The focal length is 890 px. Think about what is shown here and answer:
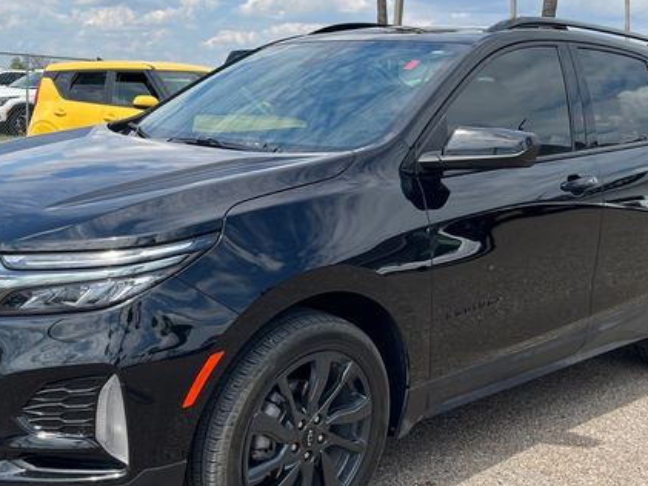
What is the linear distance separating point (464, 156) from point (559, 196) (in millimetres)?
759

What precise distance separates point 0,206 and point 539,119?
7.58ft

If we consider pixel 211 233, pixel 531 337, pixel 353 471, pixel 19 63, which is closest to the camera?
pixel 211 233

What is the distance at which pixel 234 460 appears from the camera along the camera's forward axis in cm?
274

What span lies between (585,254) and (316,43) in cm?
158

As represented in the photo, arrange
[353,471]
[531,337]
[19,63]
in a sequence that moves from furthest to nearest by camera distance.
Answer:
[19,63] → [531,337] → [353,471]

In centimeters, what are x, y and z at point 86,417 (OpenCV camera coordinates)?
(-68, 50, 253)

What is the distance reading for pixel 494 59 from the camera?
3756mm

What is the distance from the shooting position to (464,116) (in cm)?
354

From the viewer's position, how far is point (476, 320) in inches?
138

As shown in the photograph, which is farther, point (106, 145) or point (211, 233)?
point (106, 145)

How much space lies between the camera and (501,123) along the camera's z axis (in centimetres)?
374

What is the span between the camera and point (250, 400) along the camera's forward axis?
2.73m

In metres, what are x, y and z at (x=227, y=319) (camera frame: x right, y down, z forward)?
(-0.29, 0.23, 2.63)

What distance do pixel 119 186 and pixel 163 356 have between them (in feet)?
2.06

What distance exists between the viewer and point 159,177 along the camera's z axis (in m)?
2.94

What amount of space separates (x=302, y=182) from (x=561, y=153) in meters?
1.52

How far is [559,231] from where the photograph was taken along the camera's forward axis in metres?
3.84

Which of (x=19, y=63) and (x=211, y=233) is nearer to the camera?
(x=211, y=233)

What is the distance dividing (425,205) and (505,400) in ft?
5.58

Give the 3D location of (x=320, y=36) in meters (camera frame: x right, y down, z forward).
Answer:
(-0.02, -1.01, 4.38)

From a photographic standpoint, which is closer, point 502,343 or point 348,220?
point 348,220

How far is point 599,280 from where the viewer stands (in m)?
4.13
